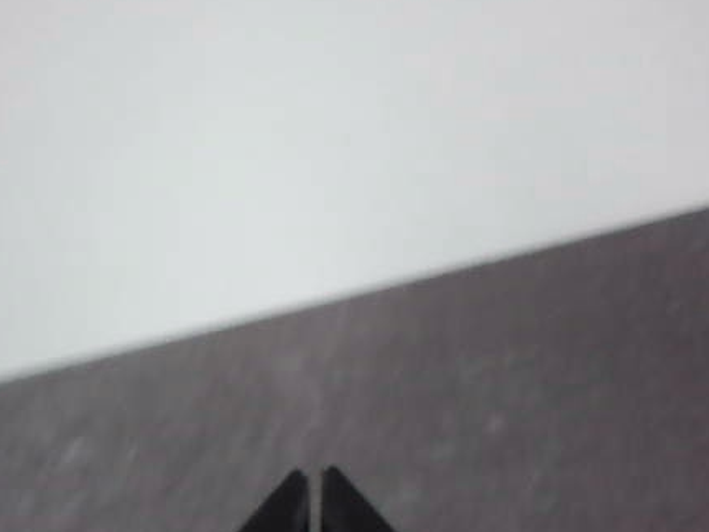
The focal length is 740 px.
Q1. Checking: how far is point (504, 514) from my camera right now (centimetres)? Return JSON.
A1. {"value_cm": 46.0}

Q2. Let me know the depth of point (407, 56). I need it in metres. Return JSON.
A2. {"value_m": 0.703}

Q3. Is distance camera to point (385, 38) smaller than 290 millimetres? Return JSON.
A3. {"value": false}

